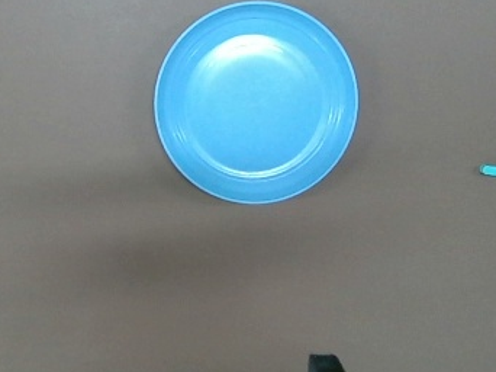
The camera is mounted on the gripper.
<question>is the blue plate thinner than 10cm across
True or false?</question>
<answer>false</answer>
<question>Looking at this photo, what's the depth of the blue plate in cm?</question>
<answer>About 56.1cm from the camera.</answer>
